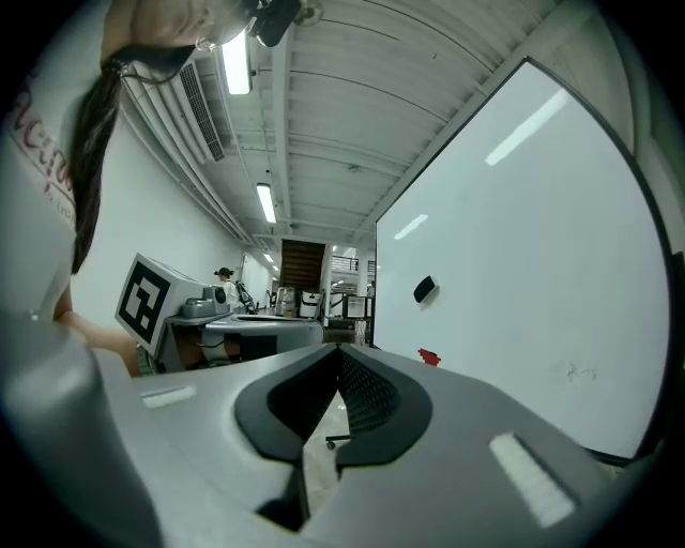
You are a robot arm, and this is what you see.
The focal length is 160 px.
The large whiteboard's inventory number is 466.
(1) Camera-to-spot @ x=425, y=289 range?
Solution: around 0.54 metres
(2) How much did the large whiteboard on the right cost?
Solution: The photo doesn't show what the whiteboard cost, so I can't tell.
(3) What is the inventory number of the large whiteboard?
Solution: It is 466.
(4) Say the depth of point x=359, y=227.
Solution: around 3.37 metres
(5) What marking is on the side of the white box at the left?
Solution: It has a black square marker with a blocky white pattern inside it.
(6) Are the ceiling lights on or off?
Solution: They are on.
